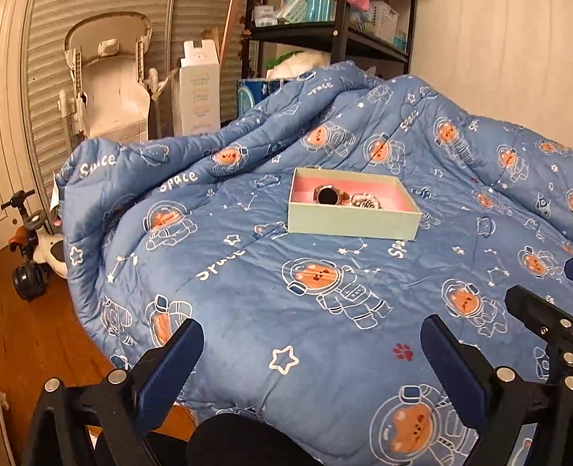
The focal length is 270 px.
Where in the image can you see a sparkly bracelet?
(366, 202)

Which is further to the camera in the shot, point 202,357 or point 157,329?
point 157,329

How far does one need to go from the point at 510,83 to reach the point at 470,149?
3.119 ft

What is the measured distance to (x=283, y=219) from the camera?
432 millimetres

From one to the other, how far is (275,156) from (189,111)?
0.32 metres

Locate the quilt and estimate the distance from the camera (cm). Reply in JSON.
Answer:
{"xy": [269, 297], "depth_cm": 28.1}

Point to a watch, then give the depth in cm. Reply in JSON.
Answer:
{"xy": [328, 196], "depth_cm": 45.8}

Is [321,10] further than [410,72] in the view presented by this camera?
No

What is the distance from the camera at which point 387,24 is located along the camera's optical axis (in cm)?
96.3

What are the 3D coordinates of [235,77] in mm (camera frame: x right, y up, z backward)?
(-338, 974, -1497)

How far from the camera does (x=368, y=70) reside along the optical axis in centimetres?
111.5

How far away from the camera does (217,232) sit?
0.38 m

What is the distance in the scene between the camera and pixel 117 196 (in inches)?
14.49

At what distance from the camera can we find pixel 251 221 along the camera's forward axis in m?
0.41

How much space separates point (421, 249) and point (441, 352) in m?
0.33

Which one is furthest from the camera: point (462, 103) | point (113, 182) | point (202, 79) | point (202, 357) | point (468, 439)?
point (462, 103)

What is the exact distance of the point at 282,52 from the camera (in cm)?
178.1

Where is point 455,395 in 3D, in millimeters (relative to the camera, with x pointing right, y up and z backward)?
(55, -54, -66)

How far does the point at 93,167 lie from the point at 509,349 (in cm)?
63.5

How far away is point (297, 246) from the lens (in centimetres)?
36.8
